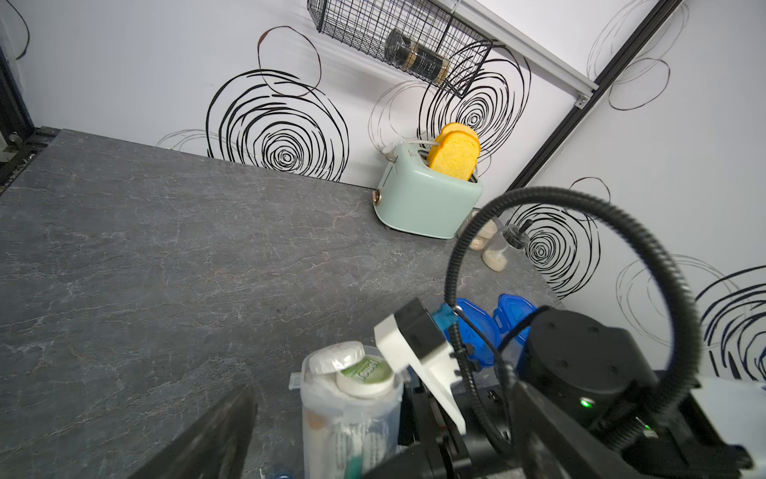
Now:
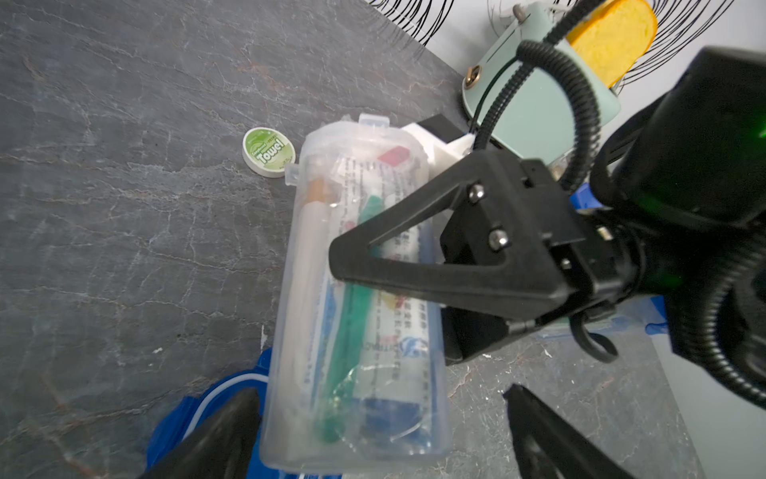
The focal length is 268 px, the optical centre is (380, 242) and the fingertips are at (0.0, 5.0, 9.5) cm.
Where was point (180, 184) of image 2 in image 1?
[184, 388]
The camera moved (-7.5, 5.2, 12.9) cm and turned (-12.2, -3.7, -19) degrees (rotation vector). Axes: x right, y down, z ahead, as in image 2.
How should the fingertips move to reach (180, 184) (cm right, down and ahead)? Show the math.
Match in image 1: (184, 388)
Lens distortion: small, but non-square pixels can throw off triangulation
Depth by eye: about 20.5 cm
Right of the camera: about -15.3 cm
Down from the camera: about -4.2 cm
Offset = (right, down, depth) - fingertips = (-15.3, -4.2, 20.5) - (0.0, 5.0, 9.5) = (-15.3, -9.2, 11.0) cm
Between the fingers? no
